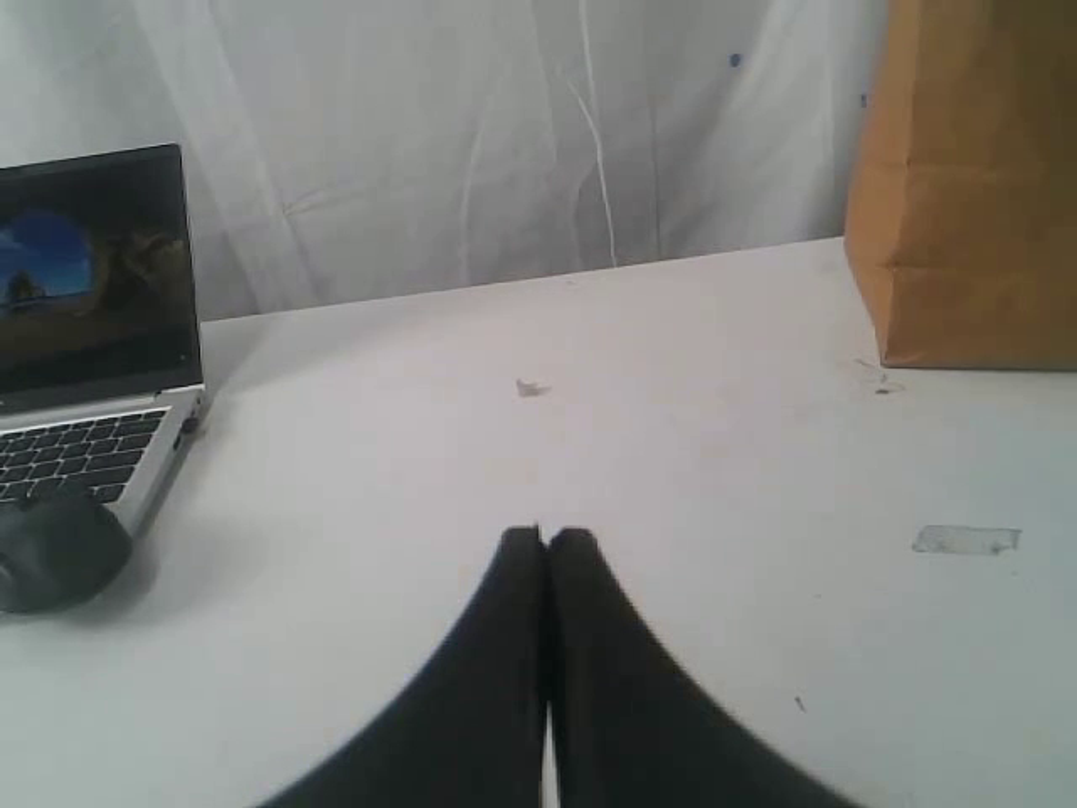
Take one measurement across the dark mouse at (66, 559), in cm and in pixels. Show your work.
Physical span ≈ 7.3 cm
Edge pixels: (66, 482), (66, 608)
Span in pixels = 608 − 482 = 126 px
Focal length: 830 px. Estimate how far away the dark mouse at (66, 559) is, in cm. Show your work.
Depth = focal length × physical span ÷ span in pixels = 830 × 7.3 ÷ 126 = 48.1 cm
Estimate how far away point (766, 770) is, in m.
0.064
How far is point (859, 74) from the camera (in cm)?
74.4
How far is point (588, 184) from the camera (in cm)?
80.7
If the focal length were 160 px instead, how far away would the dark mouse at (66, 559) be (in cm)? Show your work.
Depth = focal length × physical span ÷ span in pixels = 160 × 7.3 ÷ 126 = 9.3 cm
